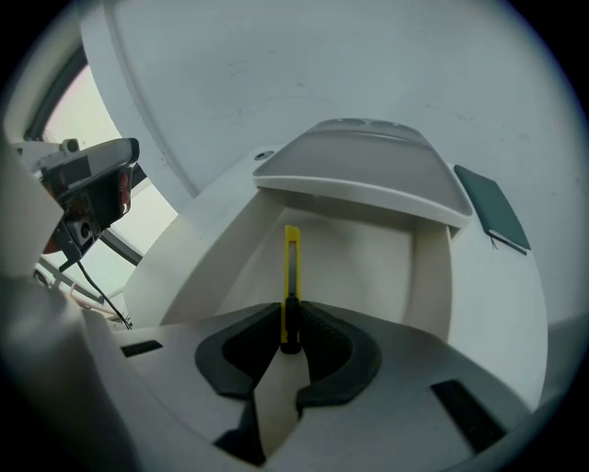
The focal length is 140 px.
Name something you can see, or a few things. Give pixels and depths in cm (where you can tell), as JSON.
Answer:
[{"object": "open white box", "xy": [433, 277]}, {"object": "yellow utility knife", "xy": [292, 267], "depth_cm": 10.9}]

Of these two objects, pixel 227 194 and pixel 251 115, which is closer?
pixel 227 194

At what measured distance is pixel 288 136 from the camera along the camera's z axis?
485 millimetres

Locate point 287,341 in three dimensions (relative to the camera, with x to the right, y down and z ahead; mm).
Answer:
(-6, 89, 98)

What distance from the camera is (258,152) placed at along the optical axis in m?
0.427

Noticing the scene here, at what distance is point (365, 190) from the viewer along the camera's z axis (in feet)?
0.314

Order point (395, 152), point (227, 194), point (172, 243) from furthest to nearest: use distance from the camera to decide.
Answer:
1. point (227, 194)
2. point (172, 243)
3. point (395, 152)

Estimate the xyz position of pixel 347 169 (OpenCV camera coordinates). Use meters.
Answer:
(0.047, -0.058, 0.114)

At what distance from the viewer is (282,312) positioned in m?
0.102

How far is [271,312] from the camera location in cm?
9.3

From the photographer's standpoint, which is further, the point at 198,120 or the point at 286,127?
the point at 286,127

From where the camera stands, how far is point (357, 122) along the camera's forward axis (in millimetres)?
207

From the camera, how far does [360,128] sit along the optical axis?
186 mm

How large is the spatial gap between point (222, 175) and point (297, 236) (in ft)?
1.228

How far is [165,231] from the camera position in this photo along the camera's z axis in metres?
0.251

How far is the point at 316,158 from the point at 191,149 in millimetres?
520

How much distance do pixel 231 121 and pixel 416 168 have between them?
1.784ft

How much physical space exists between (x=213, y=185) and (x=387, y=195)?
394 millimetres
